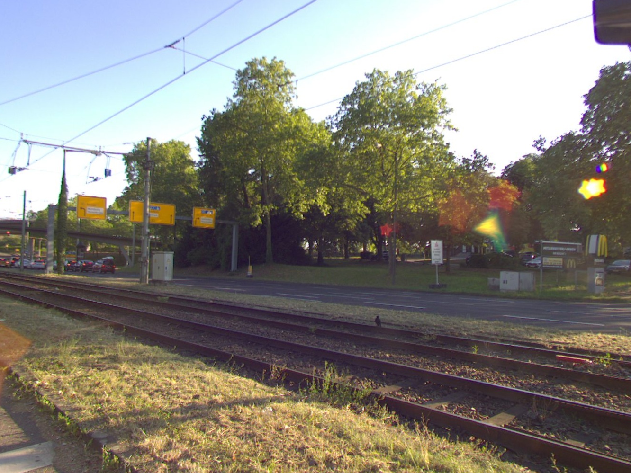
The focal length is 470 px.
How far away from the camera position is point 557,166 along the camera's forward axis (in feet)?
98.2

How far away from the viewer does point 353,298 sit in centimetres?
2324

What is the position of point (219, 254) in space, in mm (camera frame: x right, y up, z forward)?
(-11718, -2136, 57304)

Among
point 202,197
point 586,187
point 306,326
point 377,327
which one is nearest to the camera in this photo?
point 377,327

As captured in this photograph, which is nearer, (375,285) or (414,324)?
(414,324)

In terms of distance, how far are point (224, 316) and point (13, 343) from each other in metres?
6.48

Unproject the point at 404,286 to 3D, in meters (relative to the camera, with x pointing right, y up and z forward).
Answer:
(6.48, -3.58, 34.59)

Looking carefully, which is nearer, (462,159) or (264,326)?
(264,326)

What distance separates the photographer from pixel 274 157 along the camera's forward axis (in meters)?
46.4

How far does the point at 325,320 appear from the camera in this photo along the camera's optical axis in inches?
506

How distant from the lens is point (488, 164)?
33755 mm

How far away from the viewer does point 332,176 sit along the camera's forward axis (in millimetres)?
37302

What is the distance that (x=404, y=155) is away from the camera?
3620 centimetres

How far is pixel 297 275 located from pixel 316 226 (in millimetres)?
8914

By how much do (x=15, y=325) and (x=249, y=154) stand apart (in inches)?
1532

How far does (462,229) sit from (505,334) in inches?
1218

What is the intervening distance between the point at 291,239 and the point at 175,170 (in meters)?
24.3

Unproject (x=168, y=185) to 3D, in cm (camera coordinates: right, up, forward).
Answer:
(-1896, 645, 6089)

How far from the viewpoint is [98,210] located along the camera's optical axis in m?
42.1

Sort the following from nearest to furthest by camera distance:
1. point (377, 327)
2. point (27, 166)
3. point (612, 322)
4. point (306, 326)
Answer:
1. point (377, 327)
2. point (306, 326)
3. point (612, 322)
4. point (27, 166)

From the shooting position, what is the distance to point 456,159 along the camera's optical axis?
35.2 meters

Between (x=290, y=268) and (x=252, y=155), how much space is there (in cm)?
1209

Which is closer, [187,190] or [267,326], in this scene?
[267,326]
